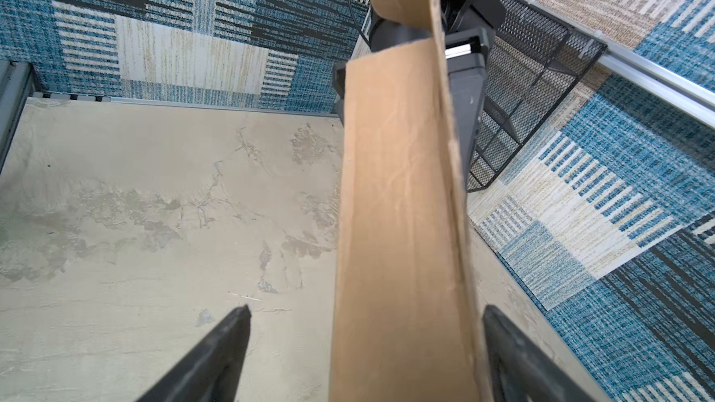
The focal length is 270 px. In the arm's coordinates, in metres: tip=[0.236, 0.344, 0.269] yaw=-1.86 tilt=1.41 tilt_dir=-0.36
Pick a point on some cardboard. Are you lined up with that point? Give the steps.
Cardboard: at (407, 356)
Where the gripper would land, going straight down: (361, 325)
Gap right in the picture ≈ 0.011 m
Gap up in the picture ≈ -0.010 m
Picture right, in the arm's axes = (cos(yaw), sin(yaw)) = (cos(-1.86), sin(-1.86)) = (-0.285, -0.958)
Picture up, in the arm's axes = (-sin(yaw), cos(yaw)) = (0.958, -0.285)
Move = gap right × picture right + gap up × picture up = 0.011 × (-0.285, -0.958) + (-0.010) × (0.958, -0.285) = (-0.013, -0.008) m
Goal = tip + move = (0.236, 0.344) + (-0.013, -0.008) = (0.223, 0.336) m
Distance to move = √((-0.013)² + (-0.008)²) = 0.015 m
Lined up (within 0.02 m)? 0.015 < 0.02, so yes
